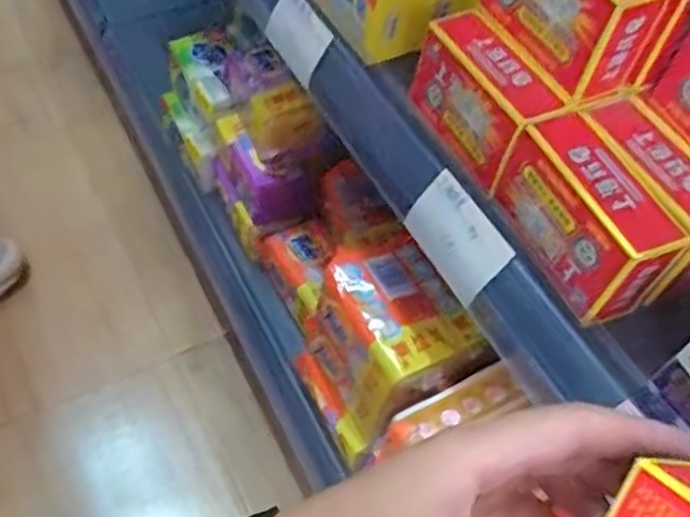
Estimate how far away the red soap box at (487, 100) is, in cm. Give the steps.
Opposite edges: (437, 20), (543, 117)
Actual size ≈ 8.2 cm
Size in the image = √((543 - 437)² + (117 - 20)²) = 144 px
Focal length ≈ 710 px
Distance from the camera = focal length × actual size / size in the image = 710 × 8.2 / 144 = 40.4 cm
